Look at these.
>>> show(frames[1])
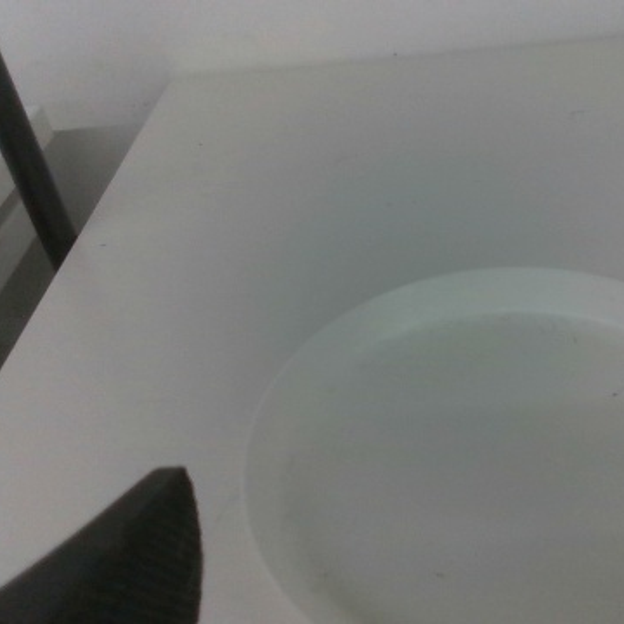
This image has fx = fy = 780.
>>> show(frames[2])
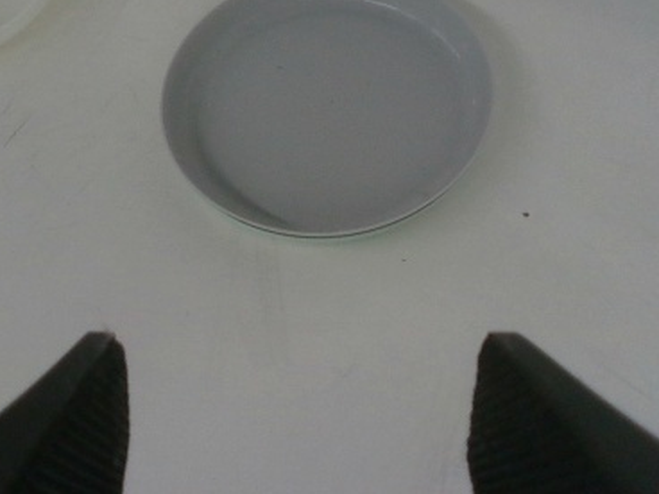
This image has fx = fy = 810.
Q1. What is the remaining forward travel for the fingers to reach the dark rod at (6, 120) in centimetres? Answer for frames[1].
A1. 29.5 centimeters

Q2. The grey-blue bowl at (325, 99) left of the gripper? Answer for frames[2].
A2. No

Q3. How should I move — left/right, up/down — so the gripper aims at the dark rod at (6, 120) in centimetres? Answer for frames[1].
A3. Left: 20.2 centimeters and up: 2.2 centimeters

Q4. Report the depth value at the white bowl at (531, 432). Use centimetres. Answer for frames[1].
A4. 28.7 centimeters

